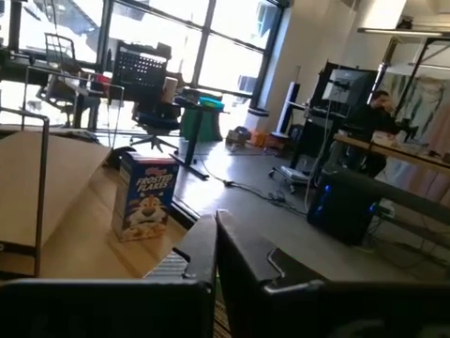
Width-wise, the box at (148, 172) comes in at 79 mm.
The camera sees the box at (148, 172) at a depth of 408 mm.
